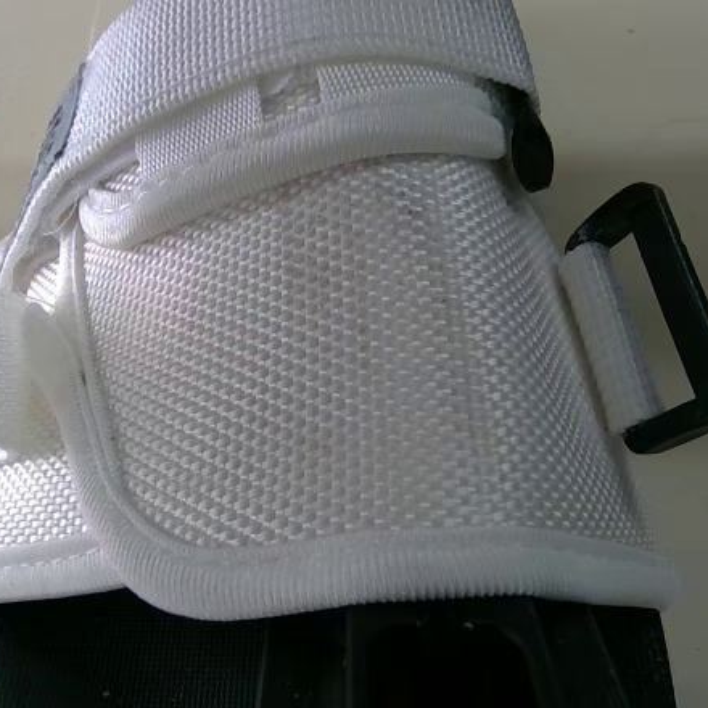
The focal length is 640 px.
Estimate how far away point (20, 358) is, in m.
0.08
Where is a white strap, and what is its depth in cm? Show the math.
Pixel: (609, 333)
Endpoints: (579, 247), (637, 422)
Size in pixels = sqrt((637 - 579)^2 + (422 - 247)^2) = 184 px
Real size: about 2.8 cm
Distance = focal length * real size / size in pixels = 640 * 2.8 / 184 = 9.7 cm
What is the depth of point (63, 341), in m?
0.08
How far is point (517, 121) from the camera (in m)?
0.08
